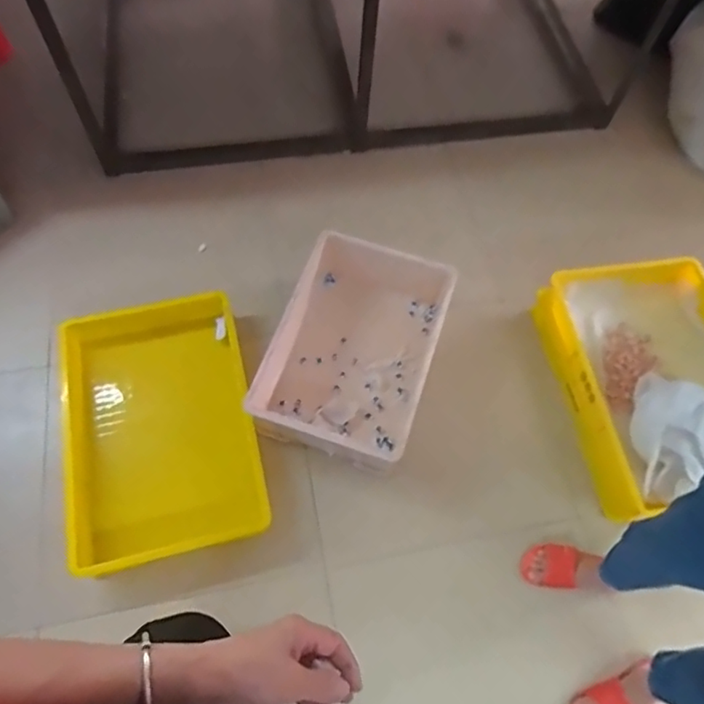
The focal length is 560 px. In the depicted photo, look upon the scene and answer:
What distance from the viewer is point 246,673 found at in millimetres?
414

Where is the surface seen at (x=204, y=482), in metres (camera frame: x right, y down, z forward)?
(-0.326, 0.289, 1.249)

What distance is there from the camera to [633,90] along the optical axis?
6.310ft

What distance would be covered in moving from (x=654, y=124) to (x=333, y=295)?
4.252ft

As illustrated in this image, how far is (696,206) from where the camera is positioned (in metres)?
1.769

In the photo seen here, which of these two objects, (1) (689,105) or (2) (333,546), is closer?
(2) (333,546)

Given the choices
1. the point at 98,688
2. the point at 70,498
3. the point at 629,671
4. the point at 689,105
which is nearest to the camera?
the point at 98,688

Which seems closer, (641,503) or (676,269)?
(641,503)

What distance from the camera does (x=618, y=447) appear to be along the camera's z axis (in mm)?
1264

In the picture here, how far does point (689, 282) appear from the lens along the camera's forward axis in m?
1.468

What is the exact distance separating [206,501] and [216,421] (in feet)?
0.580

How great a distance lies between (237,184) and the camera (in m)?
1.769

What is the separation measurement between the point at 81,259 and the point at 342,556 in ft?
3.802

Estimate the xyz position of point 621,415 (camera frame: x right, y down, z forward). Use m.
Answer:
(0.655, 0.155, 1.373)

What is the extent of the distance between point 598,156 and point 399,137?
65.1 centimetres

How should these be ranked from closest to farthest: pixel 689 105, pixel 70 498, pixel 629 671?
pixel 629 671, pixel 70 498, pixel 689 105

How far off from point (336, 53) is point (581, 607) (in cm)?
218.4

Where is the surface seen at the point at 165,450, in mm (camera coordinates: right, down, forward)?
(-439, 232, 1330)

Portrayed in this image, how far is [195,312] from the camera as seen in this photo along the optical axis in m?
1.497

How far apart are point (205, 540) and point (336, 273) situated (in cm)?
75.4

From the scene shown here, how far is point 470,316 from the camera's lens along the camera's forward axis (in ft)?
4.943

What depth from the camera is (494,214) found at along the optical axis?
181.8 cm

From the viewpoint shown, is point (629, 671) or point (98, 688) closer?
point (98, 688)
